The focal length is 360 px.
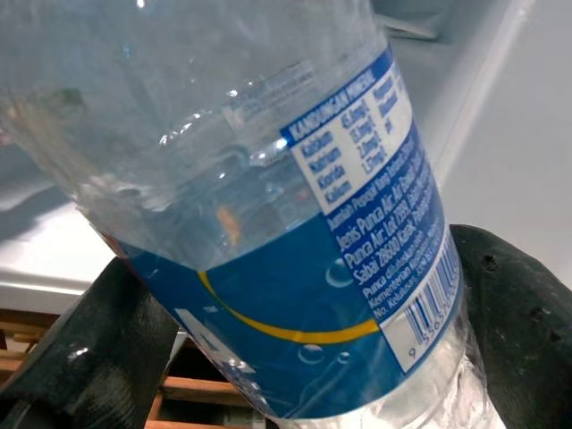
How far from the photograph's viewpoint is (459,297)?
0.234 ft

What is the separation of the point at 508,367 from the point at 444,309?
0.67 inches

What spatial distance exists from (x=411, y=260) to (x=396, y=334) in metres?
0.01

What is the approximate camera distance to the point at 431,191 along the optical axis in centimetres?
6.4

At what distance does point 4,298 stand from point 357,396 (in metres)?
0.26

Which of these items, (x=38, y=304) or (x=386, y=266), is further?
(x=38, y=304)

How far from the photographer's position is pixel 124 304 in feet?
0.21

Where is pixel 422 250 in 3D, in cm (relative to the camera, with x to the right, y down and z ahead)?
(2.3, 0.7, 6.2)

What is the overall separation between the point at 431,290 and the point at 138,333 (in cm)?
5.4

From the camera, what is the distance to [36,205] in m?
0.26

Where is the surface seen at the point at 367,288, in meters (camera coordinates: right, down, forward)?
(0.013, 0.013, 0.056)

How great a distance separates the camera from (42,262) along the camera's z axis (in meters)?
0.23

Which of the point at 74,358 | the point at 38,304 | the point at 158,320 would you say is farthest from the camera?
the point at 38,304

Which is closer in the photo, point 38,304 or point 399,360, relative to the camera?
point 399,360

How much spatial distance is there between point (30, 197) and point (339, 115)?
27.8 cm

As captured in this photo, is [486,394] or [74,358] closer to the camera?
[74,358]

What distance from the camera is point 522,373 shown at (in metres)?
0.07

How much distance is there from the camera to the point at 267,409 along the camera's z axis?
0.228 ft

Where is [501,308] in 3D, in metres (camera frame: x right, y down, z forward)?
(0.041, 0.019, 0.068)

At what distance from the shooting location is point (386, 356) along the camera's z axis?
6.1 centimetres

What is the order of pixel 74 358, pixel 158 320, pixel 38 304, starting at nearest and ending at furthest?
pixel 74 358, pixel 158 320, pixel 38 304

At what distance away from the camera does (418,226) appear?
61mm
